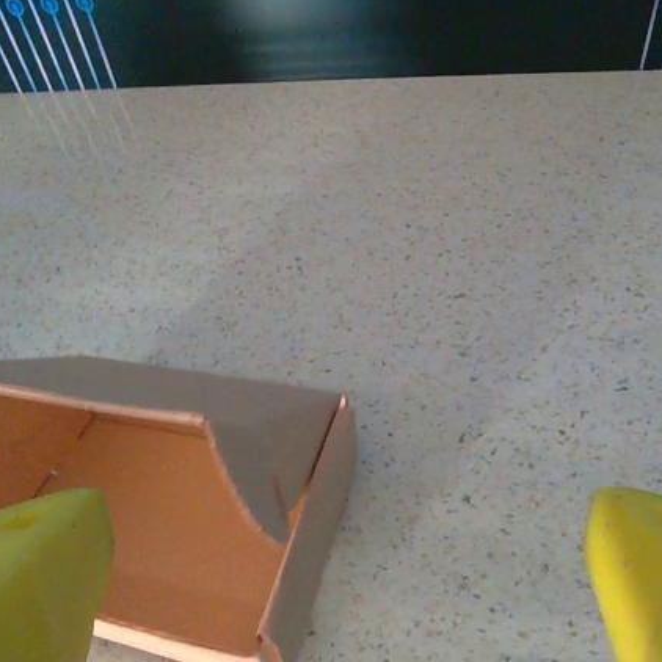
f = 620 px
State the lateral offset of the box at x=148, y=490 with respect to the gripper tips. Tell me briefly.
9.4 centimetres left or so.
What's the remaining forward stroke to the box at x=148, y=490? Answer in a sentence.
That'd be 15.4 centimetres.
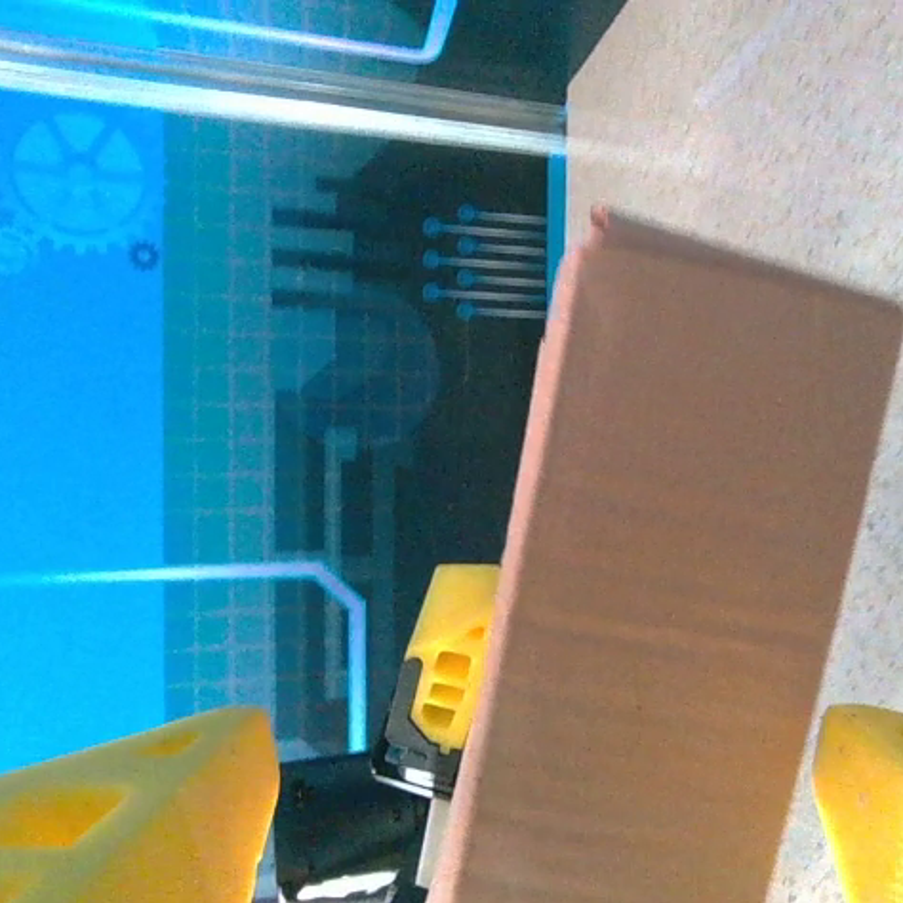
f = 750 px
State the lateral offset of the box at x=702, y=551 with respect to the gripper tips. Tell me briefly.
1.9 centimetres right or so.
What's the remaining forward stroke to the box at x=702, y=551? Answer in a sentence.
That'd be 0.6 centimetres.
